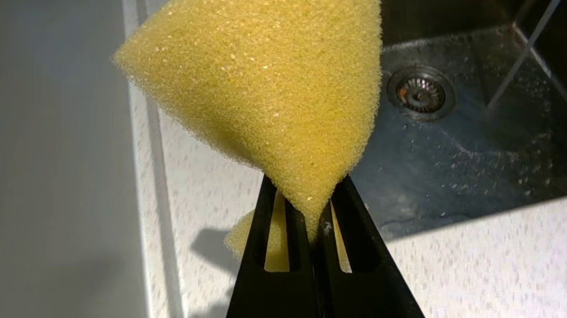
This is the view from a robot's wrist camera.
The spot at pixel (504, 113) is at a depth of 0.54 meters.
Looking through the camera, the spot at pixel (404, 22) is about 0.56 meters away.
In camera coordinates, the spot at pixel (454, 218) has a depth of 0.47 meters.
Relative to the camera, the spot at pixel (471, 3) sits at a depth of 0.56 meters.
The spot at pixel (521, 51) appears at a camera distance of 0.59 meters.
